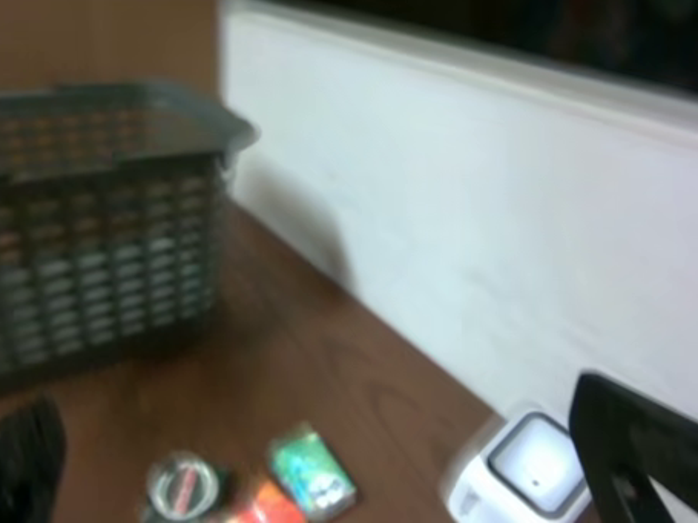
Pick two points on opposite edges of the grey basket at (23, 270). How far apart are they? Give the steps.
Physical span ≈ 35.2 cm
Opposite edges: (8, 95), (85, 367)
Apparent span = sqrt((85 - 8)^2 + (367 - 95)^2) = 283 px
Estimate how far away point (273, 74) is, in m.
0.81
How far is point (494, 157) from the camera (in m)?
0.52
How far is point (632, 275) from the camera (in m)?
0.44
